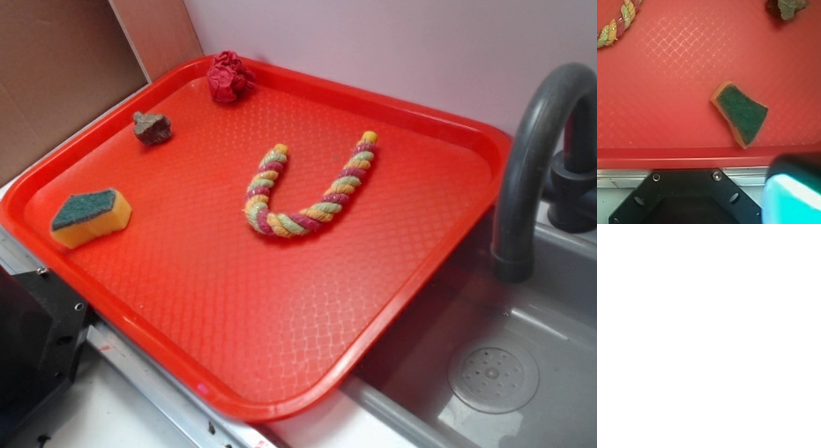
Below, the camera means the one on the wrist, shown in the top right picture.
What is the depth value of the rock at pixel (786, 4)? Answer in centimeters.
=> ~28.4 centimeters
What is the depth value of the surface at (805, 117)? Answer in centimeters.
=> ~31.9 centimeters
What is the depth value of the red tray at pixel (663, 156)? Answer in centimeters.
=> ~28.2 centimeters
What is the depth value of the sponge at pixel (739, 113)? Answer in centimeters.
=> ~27.4 centimeters
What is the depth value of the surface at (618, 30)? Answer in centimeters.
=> ~27.3 centimeters
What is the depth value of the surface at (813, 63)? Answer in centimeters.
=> ~32.1 centimeters
